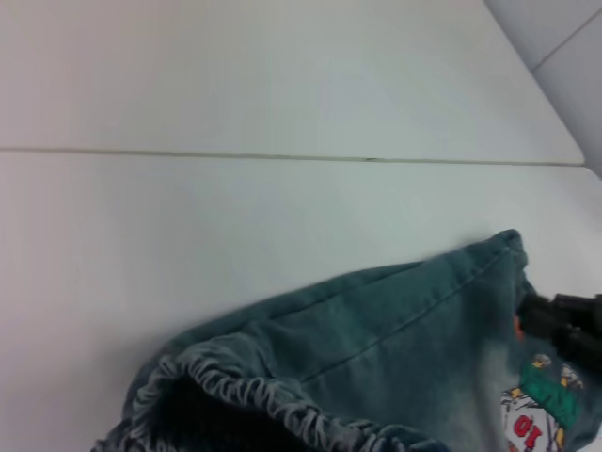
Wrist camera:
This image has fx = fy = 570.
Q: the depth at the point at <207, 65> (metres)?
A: 0.494 m.
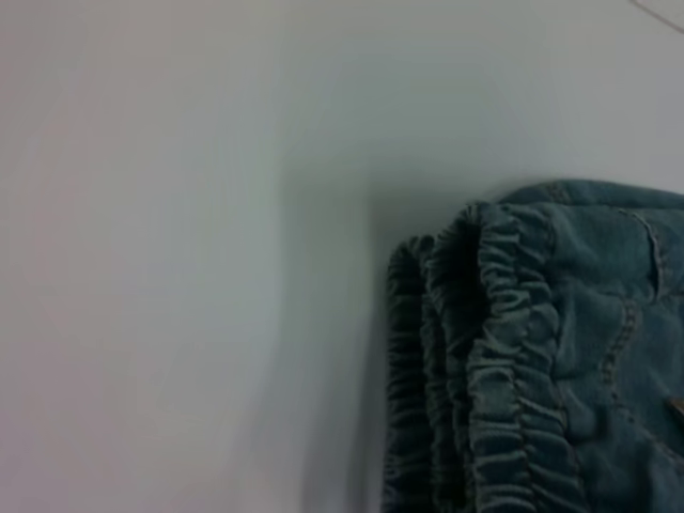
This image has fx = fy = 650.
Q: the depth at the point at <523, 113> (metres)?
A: 0.298 m.
